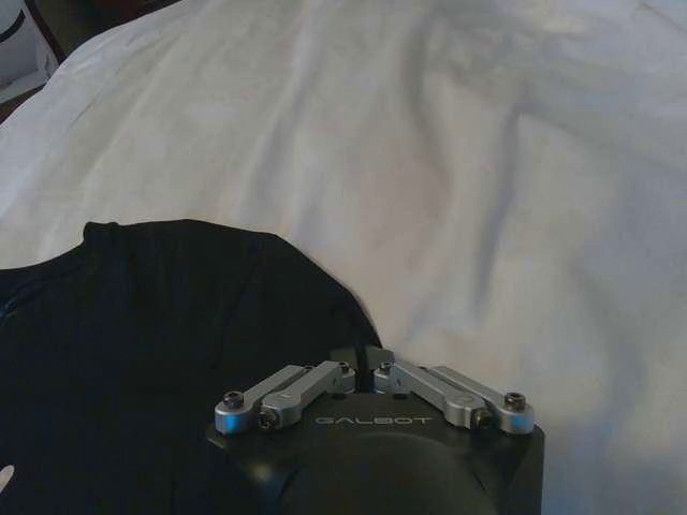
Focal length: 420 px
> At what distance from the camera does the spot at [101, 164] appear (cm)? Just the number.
52.2
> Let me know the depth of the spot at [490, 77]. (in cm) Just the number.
33.8
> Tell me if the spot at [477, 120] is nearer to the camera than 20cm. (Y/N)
N
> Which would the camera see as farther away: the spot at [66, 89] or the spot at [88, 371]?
spot at [66, 89]
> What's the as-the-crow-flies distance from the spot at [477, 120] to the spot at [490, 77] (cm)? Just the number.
6.1
